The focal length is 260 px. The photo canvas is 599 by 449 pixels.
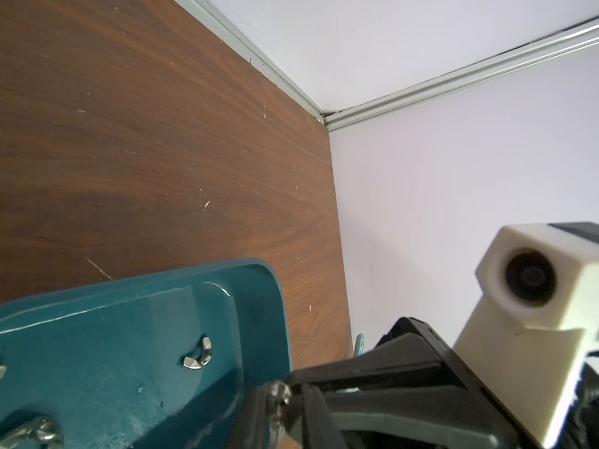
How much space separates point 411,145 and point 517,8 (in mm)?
247

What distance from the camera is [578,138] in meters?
0.533

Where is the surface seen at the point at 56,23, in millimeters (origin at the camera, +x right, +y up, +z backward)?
(-169, 131, -181)

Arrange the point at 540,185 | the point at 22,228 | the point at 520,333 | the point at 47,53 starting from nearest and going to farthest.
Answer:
1. the point at 520,333
2. the point at 22,228
3. the point at 47,53
4. the point at 540,185

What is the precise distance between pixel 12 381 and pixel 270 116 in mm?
405

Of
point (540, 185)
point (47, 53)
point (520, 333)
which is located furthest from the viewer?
point (540, 185)

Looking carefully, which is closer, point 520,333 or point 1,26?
point 520,333

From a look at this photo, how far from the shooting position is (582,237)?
109 mm

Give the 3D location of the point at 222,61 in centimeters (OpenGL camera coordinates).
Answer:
(-9.9, 19.2, -34.2)

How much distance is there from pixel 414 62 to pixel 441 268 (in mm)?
401

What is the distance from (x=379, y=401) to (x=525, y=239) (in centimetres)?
8.1

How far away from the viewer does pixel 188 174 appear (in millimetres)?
266

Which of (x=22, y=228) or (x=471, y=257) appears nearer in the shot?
(x=22, y=228)

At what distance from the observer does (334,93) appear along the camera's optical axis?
61.2cm

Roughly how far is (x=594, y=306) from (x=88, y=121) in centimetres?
28.7

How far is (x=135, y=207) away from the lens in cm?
21.0

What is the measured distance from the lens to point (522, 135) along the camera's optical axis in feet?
1.849

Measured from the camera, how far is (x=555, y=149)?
54.5 cm

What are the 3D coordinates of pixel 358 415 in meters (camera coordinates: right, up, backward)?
(0.022, -0.069, -0.100)

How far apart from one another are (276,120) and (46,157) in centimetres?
33.9

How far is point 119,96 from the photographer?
213 millimetres

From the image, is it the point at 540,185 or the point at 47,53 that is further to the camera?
the point at 540,185

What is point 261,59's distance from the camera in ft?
1.417
